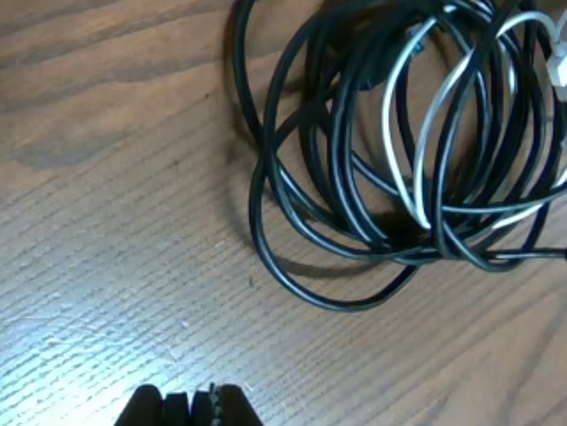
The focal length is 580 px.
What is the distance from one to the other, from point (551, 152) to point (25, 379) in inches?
10.26

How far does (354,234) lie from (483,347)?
4.34 inches

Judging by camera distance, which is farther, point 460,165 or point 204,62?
point 460,165

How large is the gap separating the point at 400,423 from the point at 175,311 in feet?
0.426

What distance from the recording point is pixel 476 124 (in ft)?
0.938

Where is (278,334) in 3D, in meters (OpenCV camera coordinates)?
(-0.003, 0.050, 0.239)

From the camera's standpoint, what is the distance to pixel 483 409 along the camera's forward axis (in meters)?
0.309

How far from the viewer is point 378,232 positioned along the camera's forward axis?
245 millimetres

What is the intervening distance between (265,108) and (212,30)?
1.39 inches

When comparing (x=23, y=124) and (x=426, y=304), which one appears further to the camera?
(x=426, y=304)

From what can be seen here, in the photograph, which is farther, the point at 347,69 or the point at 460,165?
the point at 460,165

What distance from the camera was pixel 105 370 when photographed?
20.1 centimetres

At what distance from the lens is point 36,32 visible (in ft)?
0.588

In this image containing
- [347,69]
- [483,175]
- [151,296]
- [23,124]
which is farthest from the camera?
[483,175]

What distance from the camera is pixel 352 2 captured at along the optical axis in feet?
0.769

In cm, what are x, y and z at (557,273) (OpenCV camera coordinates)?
(14.2, 3.2, 33.0)

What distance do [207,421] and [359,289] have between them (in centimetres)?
18.4

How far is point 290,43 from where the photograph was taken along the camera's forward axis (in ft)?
0.749

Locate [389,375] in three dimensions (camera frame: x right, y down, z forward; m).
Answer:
(0.047, 0.074, 0.273)

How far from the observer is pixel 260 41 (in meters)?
0.224

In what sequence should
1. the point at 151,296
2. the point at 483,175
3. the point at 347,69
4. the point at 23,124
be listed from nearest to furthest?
the point at 23,124 < the point at 151,296 < the point at 347,69 < the point at 483,175

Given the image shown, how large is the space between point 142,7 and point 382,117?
10.6 centimetres

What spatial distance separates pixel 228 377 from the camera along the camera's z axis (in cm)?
22.8
